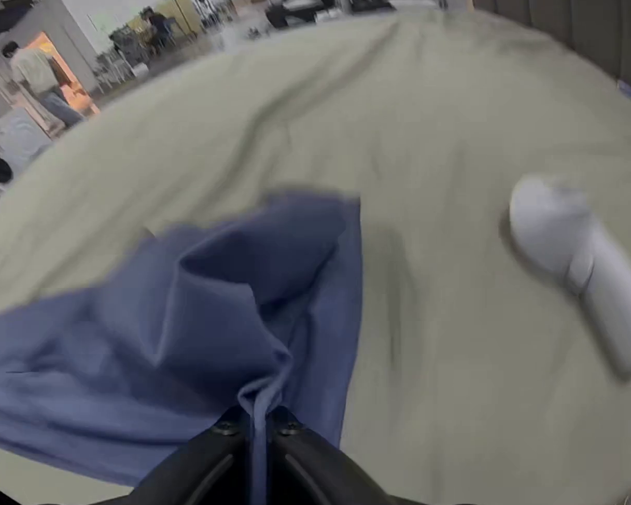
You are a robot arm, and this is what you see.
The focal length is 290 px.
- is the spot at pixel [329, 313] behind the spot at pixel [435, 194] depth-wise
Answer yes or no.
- No.
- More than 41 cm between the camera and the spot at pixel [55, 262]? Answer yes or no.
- No.
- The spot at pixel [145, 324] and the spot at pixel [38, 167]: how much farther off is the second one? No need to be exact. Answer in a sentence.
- The depth gap between the spot at pixel [145, 324] and the farther spot at pixel [38, 167] is 56 cm.
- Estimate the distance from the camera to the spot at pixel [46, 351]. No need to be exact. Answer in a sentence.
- The estimated depth of the spot at pixel [46, 351] from the camera is 14 cm.
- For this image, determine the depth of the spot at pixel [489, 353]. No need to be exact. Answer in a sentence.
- The camera is separated from the spot at pixel [489, 353] by 12 cm.
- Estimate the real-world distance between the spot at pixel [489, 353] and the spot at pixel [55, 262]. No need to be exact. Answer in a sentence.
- The spot at pixel [489, 353] and the spot at pixel [55, 262] are 40 cm apart.
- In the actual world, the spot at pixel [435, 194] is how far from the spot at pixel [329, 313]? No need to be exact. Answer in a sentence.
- Measured in 3D, the distance from the spot at pixel [435, 194] to the spot at pixel [329, 313] is 12 cm.
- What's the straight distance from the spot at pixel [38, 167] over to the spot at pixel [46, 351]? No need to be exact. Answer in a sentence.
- distance from the spot at pixel [38, 167] to the spot at pixel [46, 351] is roughly 97 cm
